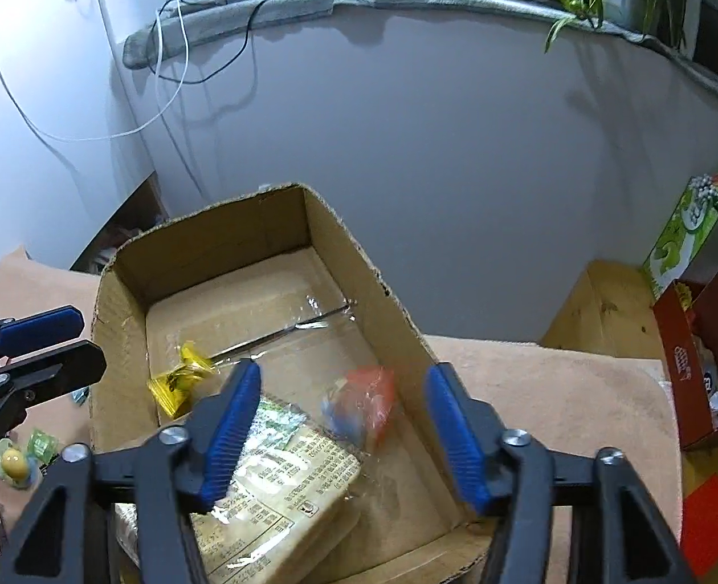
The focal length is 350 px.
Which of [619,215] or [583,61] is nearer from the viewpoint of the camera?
[583,61]

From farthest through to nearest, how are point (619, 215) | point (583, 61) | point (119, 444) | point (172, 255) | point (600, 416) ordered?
1. point (619, 215)
2. point (583, 61)
3. point (172, 255)
4. point (600, 416)
5. point (119, 444)

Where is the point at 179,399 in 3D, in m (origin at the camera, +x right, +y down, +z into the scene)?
(-0.115, 0.071, 0.198)

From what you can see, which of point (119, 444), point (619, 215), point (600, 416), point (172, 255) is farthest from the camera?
point (619, 215)

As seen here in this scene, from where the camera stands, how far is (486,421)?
0.277ft

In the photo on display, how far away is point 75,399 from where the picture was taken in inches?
7.93

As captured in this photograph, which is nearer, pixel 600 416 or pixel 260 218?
pixel 600 416

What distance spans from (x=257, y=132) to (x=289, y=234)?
38.9cm

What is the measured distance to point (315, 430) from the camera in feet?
0.53

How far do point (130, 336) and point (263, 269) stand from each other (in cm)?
12.0

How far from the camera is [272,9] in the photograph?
0.38 m

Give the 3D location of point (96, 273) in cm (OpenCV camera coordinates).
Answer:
(-60.4, -3.7, 64.3)

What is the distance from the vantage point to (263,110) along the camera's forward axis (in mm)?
527

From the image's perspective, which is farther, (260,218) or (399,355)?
(260,218)

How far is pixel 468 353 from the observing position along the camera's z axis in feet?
0.75

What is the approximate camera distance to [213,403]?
88 millimetres

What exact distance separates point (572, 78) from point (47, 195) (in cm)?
86.3

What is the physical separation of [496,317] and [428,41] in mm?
627

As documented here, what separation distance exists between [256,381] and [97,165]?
2.198 feet

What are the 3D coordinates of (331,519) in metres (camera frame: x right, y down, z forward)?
(-0.010, 0.099, 0.129)

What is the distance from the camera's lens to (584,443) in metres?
0.18

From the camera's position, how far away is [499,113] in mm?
452

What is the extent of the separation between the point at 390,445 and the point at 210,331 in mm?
148
